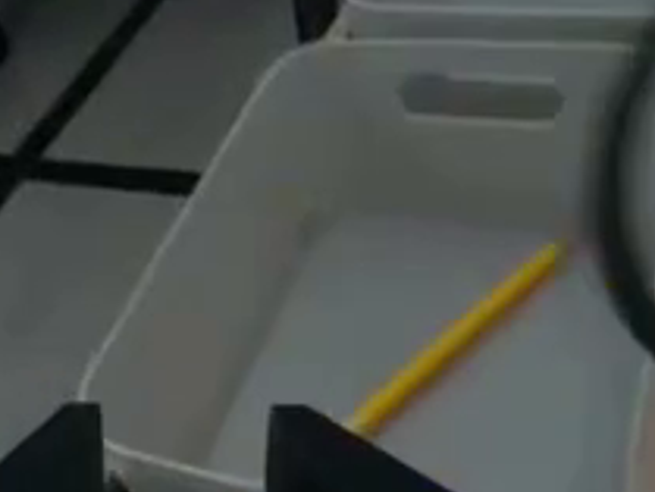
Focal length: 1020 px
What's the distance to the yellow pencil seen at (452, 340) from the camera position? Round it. 36 cm.
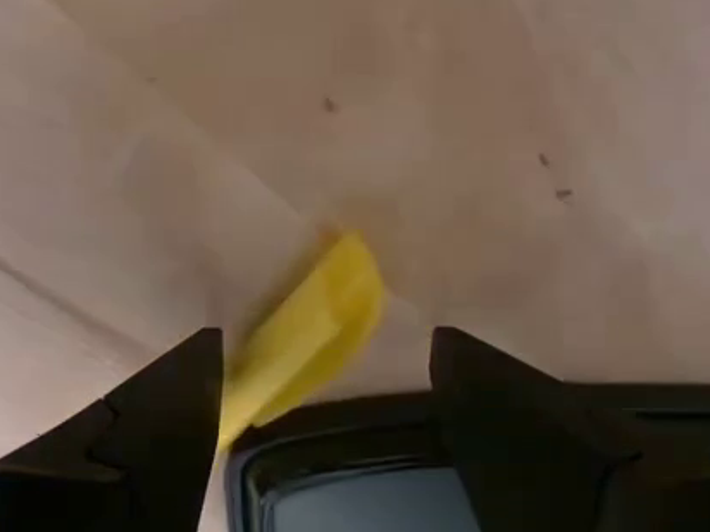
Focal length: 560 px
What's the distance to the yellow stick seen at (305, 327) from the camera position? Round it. 11 cm.
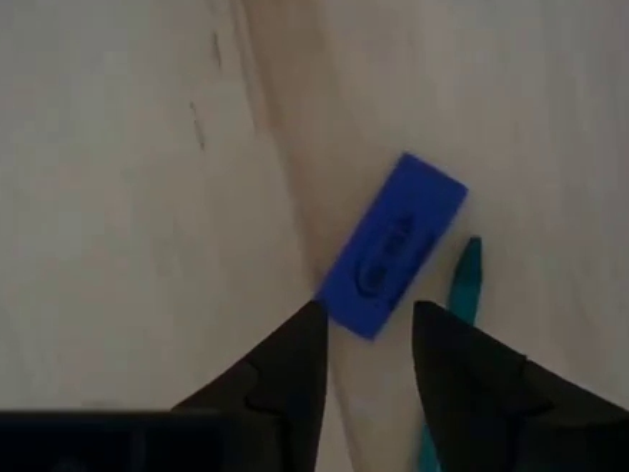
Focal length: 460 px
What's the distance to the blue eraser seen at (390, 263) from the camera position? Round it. 13 cm.
